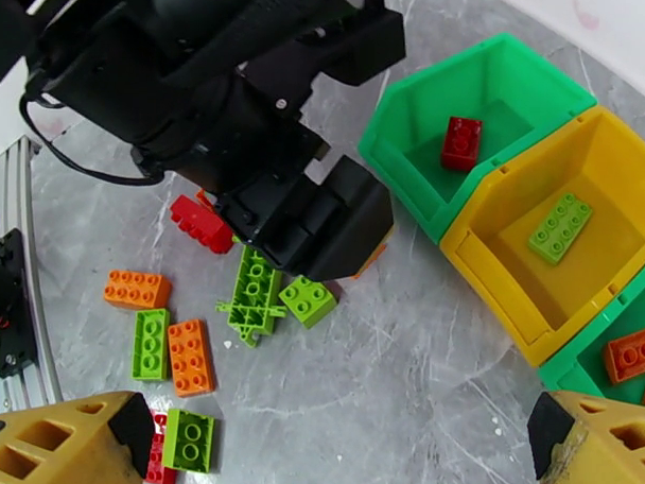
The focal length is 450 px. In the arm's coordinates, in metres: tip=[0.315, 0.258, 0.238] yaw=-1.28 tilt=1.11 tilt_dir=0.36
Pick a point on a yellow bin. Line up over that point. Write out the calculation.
Yellow bin: pixel (633, 163)
Where the gripper would land: (389, 463)
Error right in the picture ≈ 0.222 m
Error up in the picture ≈ 0.188 m
Picture right, in the arm's axes = (cos(yaw), sin(yaw)) = (cos(-1.28), sin(-1.28)) = (0.287, -0.958)
Picture up, in the arm's axes = (-sin(yaw), cos(yaw)) = (0.958, 0.287)
Move = error right · picture right + error up · picture up = 0.222 · (0.287, -0.958) + 0.188 · (0.958, 0.287) = (0.244, -0.159) m
New position = tip + move = (0.315, 0.258) + (0.244, -0.159) = (0.559, 0.099) m
Length of the move = √(0.244² + (-0.159)²) = 0.291 m
Lined up already (within 0.02 m)? 0.291 ≥ 0.02, so no
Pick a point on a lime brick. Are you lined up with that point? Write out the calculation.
Lime brick: pixel (558, 227)
Where the gripper would land: (389, 463)
Error right in the picture ≈ 0.153 m
Error up in the picture ≈ 0.167 m
Picture right, in the arm's axes = (cos(yaw), sin(yaw)) = (cos(-1.28), sin(-1.28)) = (0.287, -0.958)
Picture up, in the arm's axes = (-sin(yaw), cos(yaw)) = (0.958, 0.287)
Move = error right · picture right + error up · picture up = 0.153 · (0.287, -0.958) + 0.167 · (0.958, 0.287) = (0.204, -0.099) m
New position = tip + move = (0.315, 0.258) + (0.204, -0.099) = (0.519, 0.159) m
Length of the move = √(0.204² + (-0.099)²) = 0.227 m
Lined up (within 0.02 m)? 0.227 ≥ 0.02, so no
